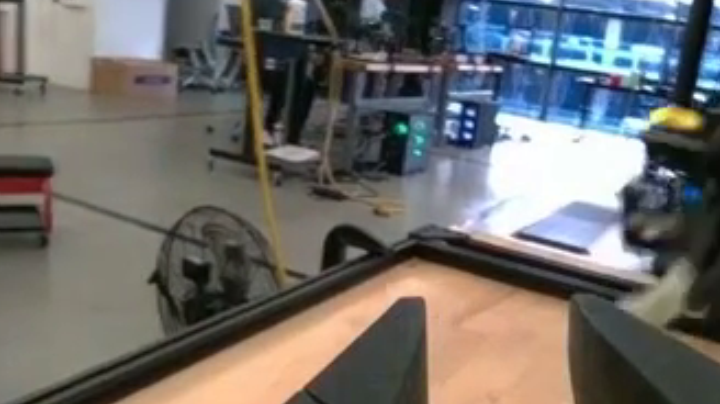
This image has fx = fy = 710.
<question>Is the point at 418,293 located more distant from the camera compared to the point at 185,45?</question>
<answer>No.</answer>
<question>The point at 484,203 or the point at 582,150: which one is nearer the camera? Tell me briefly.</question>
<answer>The point at 484,203 is closer to the camera.</answer>
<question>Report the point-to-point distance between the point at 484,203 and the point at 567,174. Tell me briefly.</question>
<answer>roughly 3.4 ft</answer>
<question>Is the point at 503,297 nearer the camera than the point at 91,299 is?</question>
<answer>Yes.</answer>
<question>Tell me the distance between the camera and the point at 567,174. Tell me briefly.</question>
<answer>Close to 15.8 ft.</answer>
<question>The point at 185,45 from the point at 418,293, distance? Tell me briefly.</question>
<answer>My estimate is 20.2 ft.</answer>
